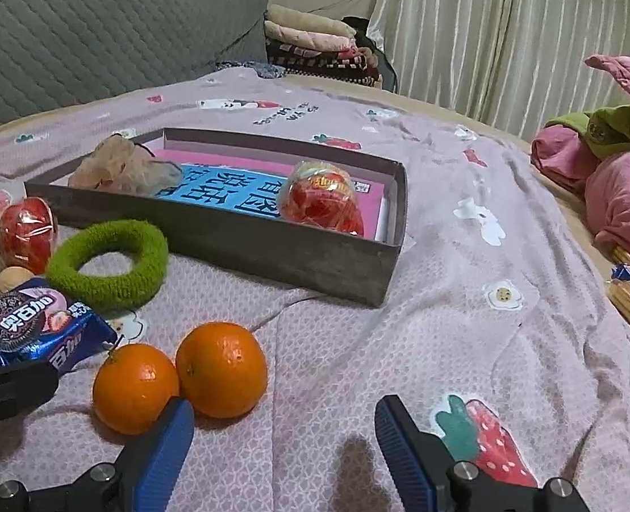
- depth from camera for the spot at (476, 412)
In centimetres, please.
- That's 13.5 cm.
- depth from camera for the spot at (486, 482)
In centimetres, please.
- That's 6.3 cm.
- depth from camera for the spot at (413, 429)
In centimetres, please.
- That's 8.9 cm.
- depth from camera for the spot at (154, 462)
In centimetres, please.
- That's 7.2 cm.
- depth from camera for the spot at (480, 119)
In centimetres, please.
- That's 240.7 cm.
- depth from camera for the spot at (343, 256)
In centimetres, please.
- That's 18.8 cm.
